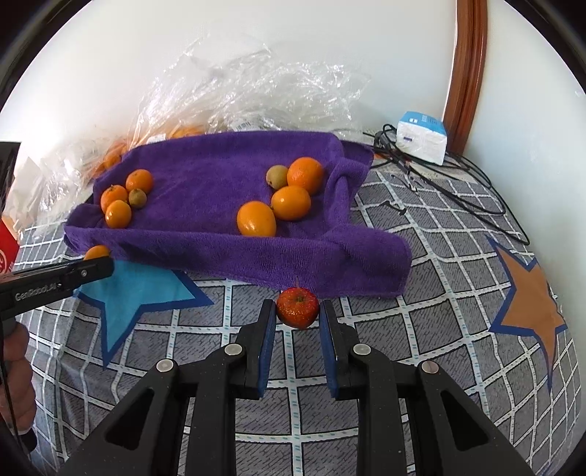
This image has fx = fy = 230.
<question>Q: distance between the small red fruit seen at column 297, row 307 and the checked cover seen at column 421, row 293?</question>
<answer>10.6 cm</answer>
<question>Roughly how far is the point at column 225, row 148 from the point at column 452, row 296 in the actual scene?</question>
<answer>32.2 cm</answer>
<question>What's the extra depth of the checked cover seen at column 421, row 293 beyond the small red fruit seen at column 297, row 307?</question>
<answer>4.4 cm</answer>
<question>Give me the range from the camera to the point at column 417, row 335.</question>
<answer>13.4 cm</answer>
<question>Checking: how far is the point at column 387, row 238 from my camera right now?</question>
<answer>14.9 cm</answer>
